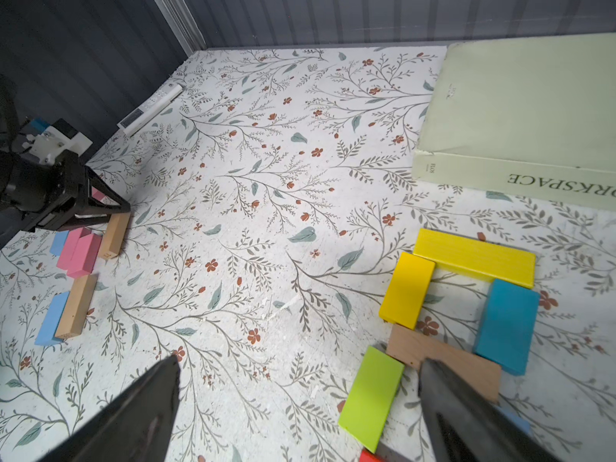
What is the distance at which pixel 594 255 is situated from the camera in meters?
0.219

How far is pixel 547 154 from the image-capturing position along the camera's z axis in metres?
0.228

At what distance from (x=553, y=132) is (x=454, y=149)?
79 mm

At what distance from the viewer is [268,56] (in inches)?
21.51

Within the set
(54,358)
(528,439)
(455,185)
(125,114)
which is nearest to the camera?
(528,439)

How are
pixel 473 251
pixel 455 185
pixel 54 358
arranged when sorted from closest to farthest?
pixel 473 251 → pixel 455 185 → pixel 54 358

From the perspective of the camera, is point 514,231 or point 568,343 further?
point 514,231

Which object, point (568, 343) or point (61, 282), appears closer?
point (568, 343)

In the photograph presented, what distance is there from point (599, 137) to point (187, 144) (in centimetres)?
53.4

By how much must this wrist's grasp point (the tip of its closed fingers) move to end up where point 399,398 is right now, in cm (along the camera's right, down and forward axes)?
(7.4, 7.4, 11.1)

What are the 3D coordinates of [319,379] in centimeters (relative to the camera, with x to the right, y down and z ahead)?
(1.0, 12.1, 22.9)

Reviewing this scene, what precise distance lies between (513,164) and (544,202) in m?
0.050

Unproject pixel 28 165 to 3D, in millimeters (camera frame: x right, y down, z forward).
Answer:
(-315, -69, 282)

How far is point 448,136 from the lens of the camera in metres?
0.266

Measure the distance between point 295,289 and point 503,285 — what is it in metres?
0.183

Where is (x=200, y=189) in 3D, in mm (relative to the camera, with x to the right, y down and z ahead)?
(-169, -61, 398)

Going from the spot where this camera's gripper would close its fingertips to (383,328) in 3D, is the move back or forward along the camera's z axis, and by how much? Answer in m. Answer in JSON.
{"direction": "forward", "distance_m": 0.139}

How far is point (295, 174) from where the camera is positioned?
358 mm

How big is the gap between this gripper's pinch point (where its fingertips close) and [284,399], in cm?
16.1

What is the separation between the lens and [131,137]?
544mm

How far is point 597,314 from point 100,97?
2.746 ft

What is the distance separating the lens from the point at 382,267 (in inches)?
10.29

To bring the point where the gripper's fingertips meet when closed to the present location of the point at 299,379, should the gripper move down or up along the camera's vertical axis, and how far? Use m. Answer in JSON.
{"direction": "down", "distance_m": 0.074}

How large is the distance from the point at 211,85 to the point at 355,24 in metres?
0.319

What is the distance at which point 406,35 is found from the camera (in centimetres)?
46.8

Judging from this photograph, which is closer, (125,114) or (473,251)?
(473,251)

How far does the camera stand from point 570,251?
0.224m
